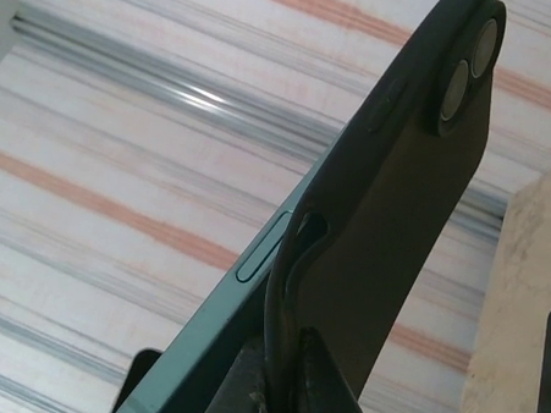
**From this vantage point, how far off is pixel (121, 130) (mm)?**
850 millimeters.

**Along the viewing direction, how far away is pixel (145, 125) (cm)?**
85.6 centimeters.

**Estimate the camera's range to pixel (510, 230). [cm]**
74.6 centimeters.

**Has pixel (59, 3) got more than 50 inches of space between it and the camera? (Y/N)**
N.

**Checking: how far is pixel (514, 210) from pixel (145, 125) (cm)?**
63.7 centimeters.

